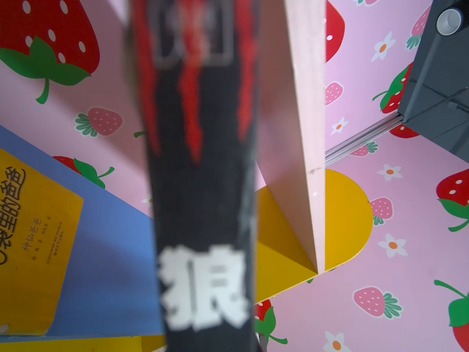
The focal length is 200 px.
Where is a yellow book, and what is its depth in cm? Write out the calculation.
Location: (10, 215)
Endpoints: (12, 156), (12, 334)
Size in the image = 334 − 156 = 178 px
Real size ≈ 15.2 cm
Distance = focal length × real size ÷ size in the image = 200 × 15.2 ÷ 178 = 17.1 cm
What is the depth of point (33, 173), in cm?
21.3
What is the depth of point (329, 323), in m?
0.539
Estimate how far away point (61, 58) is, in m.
0.349
